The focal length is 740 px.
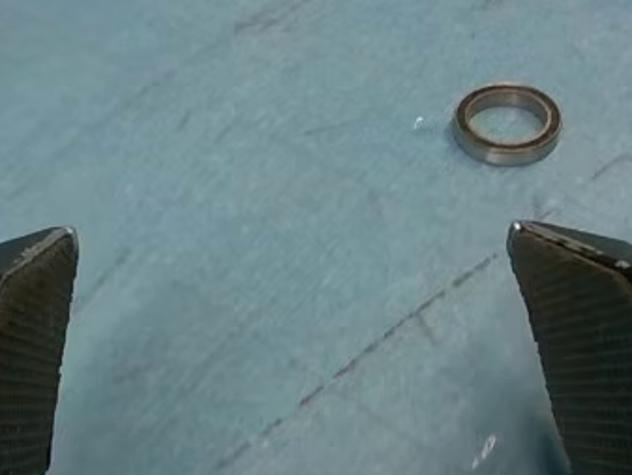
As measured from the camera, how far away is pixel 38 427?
9.0 cm

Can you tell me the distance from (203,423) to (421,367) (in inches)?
1.45

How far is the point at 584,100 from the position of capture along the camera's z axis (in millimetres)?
158

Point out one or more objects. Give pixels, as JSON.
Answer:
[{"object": "tiny dark ring", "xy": [507, 121]}]

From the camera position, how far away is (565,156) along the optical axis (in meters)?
0.149

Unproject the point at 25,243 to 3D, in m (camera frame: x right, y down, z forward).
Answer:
(-0.038, 0.001, 0.094)

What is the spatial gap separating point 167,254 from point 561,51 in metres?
0.098

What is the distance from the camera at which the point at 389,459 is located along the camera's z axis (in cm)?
11.6

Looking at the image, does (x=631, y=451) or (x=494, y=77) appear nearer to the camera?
(x=631, y=451)

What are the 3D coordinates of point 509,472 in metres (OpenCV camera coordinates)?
(0.028, 0.034, 0.113)

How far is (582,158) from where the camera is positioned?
148 mm

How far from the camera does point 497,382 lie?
12.2cm

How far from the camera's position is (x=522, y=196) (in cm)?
14.4

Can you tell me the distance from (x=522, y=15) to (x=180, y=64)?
84mm

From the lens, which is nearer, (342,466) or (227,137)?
(342,466)

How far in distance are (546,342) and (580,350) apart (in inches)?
0.43

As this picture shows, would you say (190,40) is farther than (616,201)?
Yes

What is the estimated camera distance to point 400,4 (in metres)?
0.187
